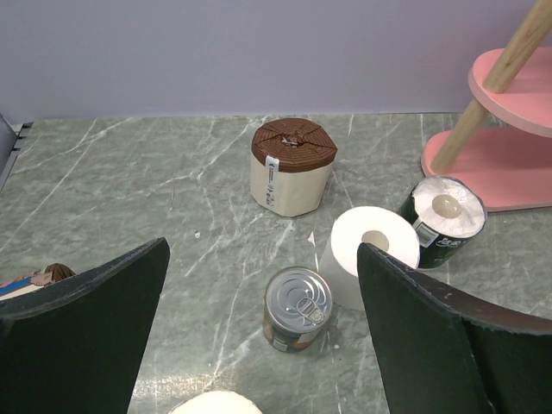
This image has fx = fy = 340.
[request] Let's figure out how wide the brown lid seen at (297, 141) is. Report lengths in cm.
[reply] 12.0
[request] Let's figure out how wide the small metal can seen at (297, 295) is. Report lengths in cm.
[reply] 7.0
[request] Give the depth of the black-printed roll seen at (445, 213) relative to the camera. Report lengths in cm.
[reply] 44.3
